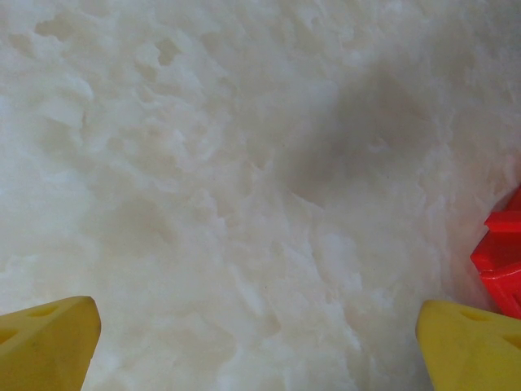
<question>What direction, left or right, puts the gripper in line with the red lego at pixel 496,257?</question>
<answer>right</answer>
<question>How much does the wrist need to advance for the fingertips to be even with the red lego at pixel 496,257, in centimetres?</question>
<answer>10</answer>
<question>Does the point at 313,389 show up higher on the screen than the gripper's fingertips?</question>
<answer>no</answer>
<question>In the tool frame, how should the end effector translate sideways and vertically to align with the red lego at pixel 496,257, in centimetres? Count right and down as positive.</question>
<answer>16, 5</answer>
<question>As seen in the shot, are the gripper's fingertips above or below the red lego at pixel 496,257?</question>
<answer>below</answer>
